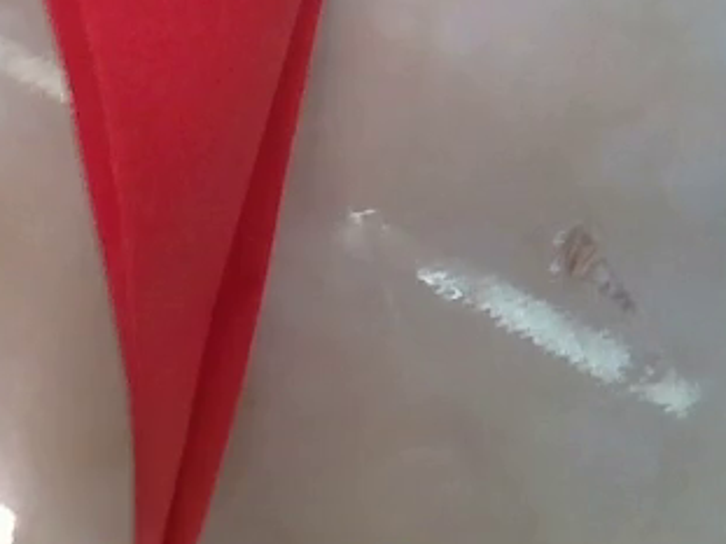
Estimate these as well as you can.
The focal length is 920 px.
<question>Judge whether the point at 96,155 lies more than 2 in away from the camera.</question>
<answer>yes</answer>
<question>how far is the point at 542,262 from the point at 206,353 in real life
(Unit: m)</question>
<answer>approximately 0.042 m</answer>
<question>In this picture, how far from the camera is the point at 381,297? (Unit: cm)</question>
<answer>approximately 11.2 cm</answer>
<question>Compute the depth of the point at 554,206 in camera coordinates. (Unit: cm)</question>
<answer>approximately 11.4 cm</answer>
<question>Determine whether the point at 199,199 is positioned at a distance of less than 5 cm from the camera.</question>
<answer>no</answer>
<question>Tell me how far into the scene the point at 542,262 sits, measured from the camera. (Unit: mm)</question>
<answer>approximately 114 mm</answer>
